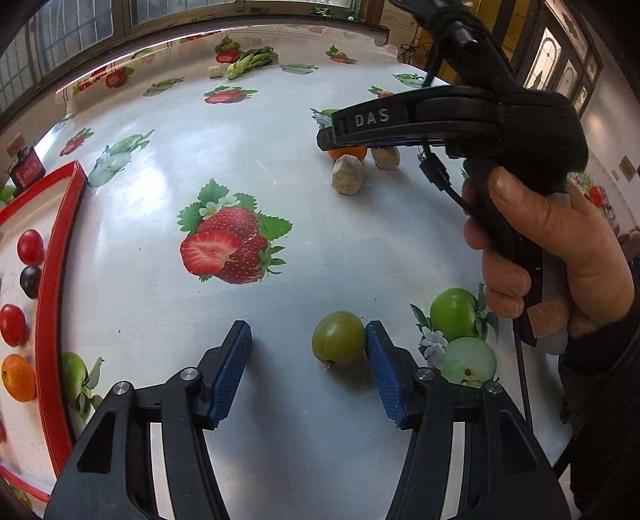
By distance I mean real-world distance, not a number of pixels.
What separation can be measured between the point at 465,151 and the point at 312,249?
106 mm

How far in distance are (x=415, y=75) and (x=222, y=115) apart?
498mm

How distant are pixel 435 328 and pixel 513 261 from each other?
0.07 m

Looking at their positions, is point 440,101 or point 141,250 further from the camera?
point 141,250

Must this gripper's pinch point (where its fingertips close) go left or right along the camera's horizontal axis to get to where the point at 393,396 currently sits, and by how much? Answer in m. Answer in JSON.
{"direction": "right", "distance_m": 0.030}

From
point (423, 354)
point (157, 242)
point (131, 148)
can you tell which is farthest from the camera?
point (131, 148)

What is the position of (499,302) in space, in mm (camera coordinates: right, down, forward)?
(107, 22, 106)

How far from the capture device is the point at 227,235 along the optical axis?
15.6 centimetres

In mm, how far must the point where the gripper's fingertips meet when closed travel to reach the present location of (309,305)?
13

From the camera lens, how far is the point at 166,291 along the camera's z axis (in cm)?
13.1

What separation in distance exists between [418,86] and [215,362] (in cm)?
60.4

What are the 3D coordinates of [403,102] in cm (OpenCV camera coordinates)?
(3.9, -6.5, 8.0)

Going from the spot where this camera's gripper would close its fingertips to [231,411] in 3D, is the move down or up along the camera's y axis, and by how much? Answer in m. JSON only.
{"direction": "down", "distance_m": 0.039}

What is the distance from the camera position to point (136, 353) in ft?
0.36

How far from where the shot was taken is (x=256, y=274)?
14.4 centimetres

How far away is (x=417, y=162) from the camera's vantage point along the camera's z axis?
228 mm

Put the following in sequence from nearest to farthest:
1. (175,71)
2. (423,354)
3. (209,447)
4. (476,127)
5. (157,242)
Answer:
(476,127) → (209,447) → (423,354) → (157,242) → (175,71)

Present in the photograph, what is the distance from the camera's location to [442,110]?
6.9 cm

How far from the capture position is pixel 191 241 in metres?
0.15

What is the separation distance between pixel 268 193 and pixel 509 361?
0.738ft

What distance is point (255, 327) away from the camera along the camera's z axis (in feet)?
0.42

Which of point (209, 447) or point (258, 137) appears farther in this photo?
point (258, 137)

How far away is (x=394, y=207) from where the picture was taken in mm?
186

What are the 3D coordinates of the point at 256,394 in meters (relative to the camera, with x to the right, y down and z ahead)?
(-0.026, 0.066, 0.109)

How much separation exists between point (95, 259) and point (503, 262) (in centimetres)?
26.3

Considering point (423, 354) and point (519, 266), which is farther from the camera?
point (423, 354)

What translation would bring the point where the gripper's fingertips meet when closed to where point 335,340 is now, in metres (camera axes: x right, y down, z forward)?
(0.013, 0.001, -0.023)
